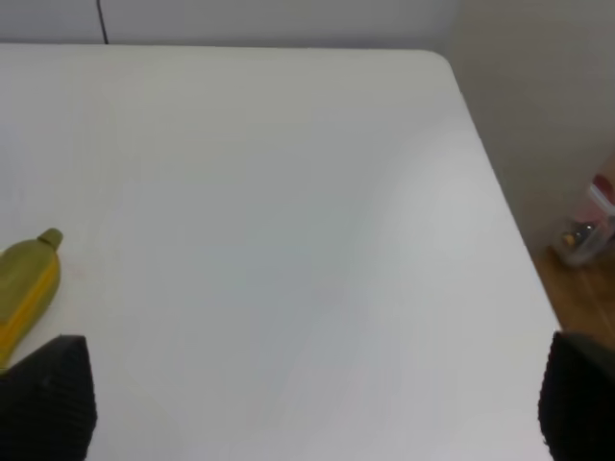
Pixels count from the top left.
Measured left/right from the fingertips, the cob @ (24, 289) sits 199 millimetres left.
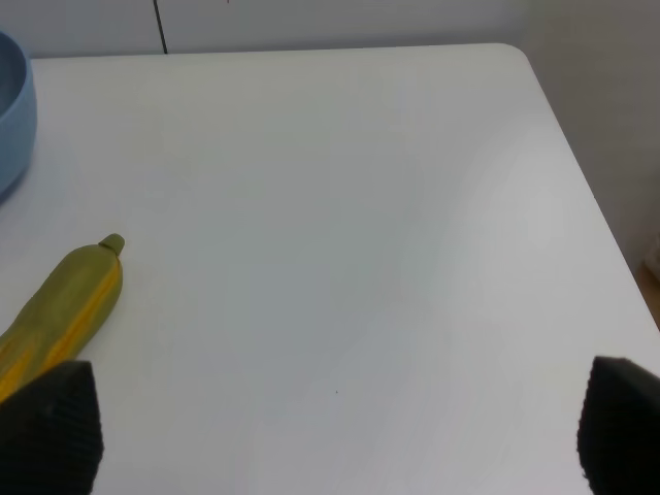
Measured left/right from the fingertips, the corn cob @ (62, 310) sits 176 millimetres left.
